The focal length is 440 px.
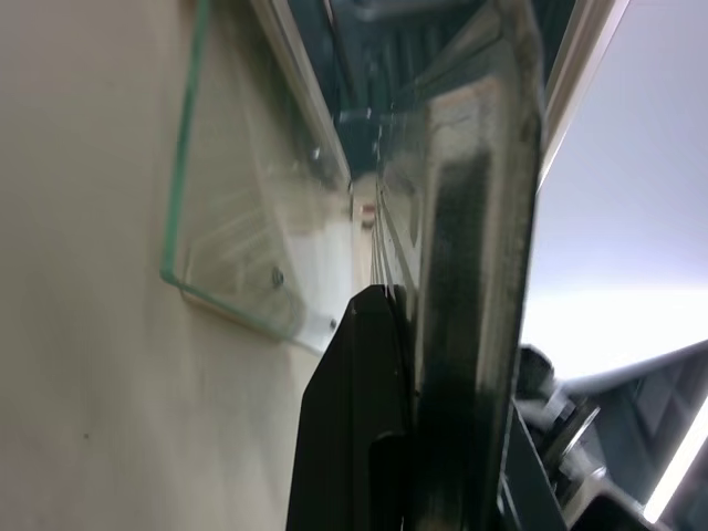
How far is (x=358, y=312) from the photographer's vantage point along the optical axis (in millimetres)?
76

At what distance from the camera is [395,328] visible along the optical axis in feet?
0.238

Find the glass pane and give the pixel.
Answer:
(238,211)

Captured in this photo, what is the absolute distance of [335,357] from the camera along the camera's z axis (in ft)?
0.231

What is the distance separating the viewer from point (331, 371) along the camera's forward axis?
0.225 ft

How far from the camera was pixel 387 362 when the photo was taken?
0.066 m
